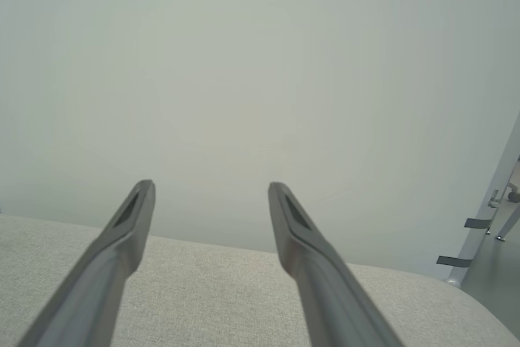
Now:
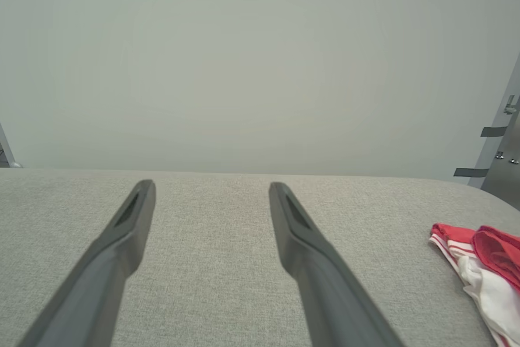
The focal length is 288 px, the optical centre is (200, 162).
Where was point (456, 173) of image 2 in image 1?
[439, 261]
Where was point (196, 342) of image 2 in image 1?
out of view
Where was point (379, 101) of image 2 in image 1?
[363, 181]
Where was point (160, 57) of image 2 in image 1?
[149, 113]
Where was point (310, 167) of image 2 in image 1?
hidden
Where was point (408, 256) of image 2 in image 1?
out of view
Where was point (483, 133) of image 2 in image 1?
[467, 224]
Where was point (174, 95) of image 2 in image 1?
[159, 151]
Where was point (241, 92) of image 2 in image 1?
[226, 156]
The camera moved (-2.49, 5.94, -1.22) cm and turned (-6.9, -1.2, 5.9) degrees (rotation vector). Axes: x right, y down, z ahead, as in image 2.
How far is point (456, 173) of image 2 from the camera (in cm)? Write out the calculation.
Same point in image 1: (439, 261)
Lens distortion: too large to triangulate
Estimated depth ≈ 60.2 cm
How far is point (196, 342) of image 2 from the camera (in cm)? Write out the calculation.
Same point in image 1: out of view, so can't triangulate
Estimated depth ≈ 21.9 cm
